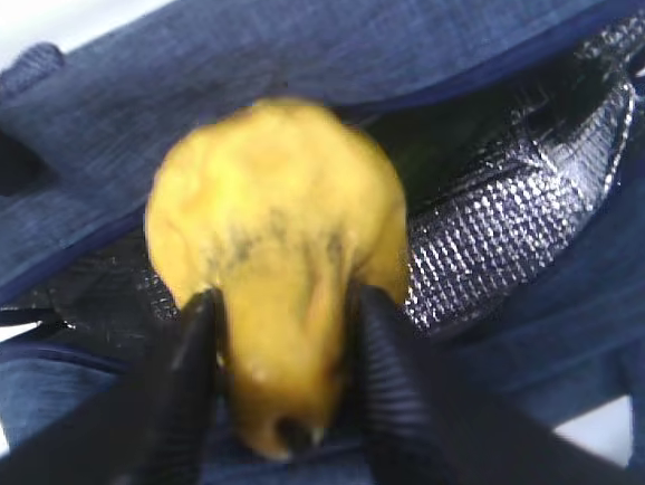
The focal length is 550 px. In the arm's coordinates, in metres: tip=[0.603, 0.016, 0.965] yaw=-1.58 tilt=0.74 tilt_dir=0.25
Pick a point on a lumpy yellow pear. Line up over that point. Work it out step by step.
Lumpy yellow pear: pixel (266, 208)
Going straight down, the gripper lands at: (285, 326)
Offset right in the picture ~ 0.001 m
Offset up in the picture ~ 0.020 m
Picture right, in the arm's axes = (cos(yaw), sin(yaw)) = (cos(-1.58), sin(-1.58)) = (-0.009, -1.000)
Picture up, in the arm's axes = (-sin(yaw), cos(yaw)) = (1.000, -0.009)
Move = offset right * picture right + offset up * picture up = 0.001 * (-0.009, -1.000) + 0.020 * (1.000, -0.009) = (0.020, -0.001) m
New position = tip + move = (0.603, 0.016) + (0.020, -0.001) = (0.623, 0.015) m
Length of the move = sqrt(0.020**2 + (-0.001)**2) = 0.02002 m
Lined up before the move (within 0.02 m)? 0.02002 >= 0.02, so no
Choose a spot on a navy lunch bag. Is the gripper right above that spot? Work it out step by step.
Navy lunch bag: pixel (323, 29)
Going straight down, the gripper lands at: (285, 326)
Offset right in the picture ~ 0.013 m
Offset up in the picture ~ 0.059 m
Picture right, in the arm's axes = (cos(yaw), sin(yaw)) = (cos(-1.58), sin(-1.58)) = (-0.009, -1.000)
Picture up, in the arm's axes = (-sin(yaw), cos(yaw)) = (1.000, -0.009)
Move = offset right * picture right + offset up * picture up = 0.013 * (-0.009, -1.000) + 0.059 * (1.000, -0.009) = (0.059, -0.014) m
New position = tip + move = (0.603, 0.016) + (0.059, -0.014) = (0.662, 0.002) m
Length of the move = sqrt(0.059**2 + (-0.014)**2) = 0.061 m
Lined up (within 0.02 m)? 0.061 >= 0.02, so no
